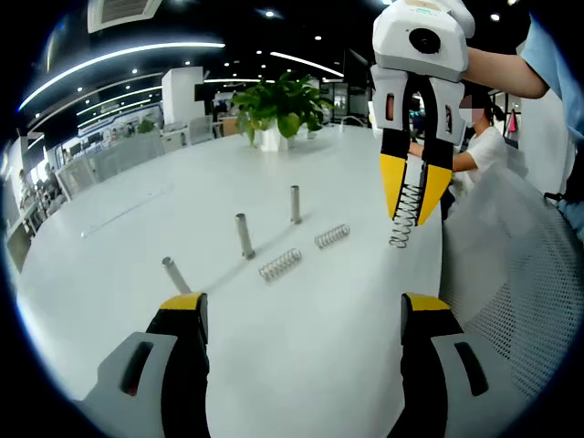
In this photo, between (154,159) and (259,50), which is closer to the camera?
(154,159)

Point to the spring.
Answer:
(402,220)

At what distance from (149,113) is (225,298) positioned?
254.93 inches

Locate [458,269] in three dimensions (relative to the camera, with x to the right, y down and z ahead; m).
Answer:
(0.209, 0.074, 0.182)

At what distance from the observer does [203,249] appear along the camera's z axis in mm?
241

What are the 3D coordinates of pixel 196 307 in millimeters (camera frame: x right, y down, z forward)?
(-54, 49, 83)

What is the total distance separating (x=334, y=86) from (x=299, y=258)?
252.35 inches

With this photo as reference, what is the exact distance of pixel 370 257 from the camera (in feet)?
0.750

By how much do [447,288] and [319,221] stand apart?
0.706 ft

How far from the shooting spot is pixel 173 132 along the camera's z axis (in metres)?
2.325

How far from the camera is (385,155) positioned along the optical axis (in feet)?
0.439

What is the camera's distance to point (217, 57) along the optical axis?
3.801m

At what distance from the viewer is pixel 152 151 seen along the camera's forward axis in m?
0.797

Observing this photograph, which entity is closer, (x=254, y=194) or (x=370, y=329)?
(x=370, y=329)

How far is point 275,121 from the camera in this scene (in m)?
0.611

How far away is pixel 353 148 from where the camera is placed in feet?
2.510

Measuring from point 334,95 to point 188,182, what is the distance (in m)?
6.149

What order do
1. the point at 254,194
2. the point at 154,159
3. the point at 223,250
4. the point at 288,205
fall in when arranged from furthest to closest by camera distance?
the point at 154,159
the point at 254,194
the point at 288,205
the point at 223,250
